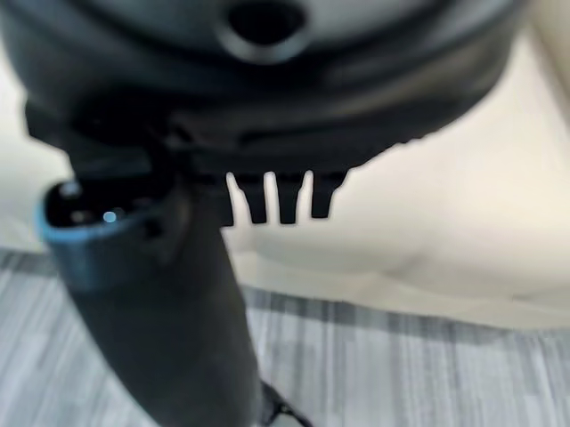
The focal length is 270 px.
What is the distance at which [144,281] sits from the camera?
0.07 m

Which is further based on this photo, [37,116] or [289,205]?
[289,205]

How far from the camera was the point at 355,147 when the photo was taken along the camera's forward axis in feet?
0.21

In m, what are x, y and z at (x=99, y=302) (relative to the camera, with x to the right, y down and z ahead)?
(-0.048, 0.021, 0.070)

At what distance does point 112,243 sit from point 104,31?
0.04 metres

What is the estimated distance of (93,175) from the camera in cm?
6.5

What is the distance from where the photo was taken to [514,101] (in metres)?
0.33

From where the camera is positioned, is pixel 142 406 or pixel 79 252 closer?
pixel 79 252

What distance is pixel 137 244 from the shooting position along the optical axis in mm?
66

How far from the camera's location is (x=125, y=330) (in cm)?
7.5

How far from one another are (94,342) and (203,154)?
64 millimetres

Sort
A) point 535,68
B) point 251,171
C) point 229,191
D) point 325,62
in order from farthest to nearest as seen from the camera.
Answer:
point 535,68 → point 229,191 → point 251,171 → point 325,62

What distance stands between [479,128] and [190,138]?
349 mm

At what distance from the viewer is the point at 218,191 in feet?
0.29

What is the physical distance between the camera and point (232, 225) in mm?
124

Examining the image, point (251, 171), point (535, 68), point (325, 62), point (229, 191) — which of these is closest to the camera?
point (325, 62)

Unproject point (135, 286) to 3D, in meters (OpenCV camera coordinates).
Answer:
(-0.039, 0.017, 0.071)

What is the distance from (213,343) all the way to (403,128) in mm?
86

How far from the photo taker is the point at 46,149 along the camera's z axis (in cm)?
24.8

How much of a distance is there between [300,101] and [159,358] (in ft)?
0.27

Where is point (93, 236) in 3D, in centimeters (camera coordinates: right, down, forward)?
(-4.4, 0.3, 6.2)

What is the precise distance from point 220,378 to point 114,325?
0.152 feet

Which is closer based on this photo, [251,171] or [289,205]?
[251,171]
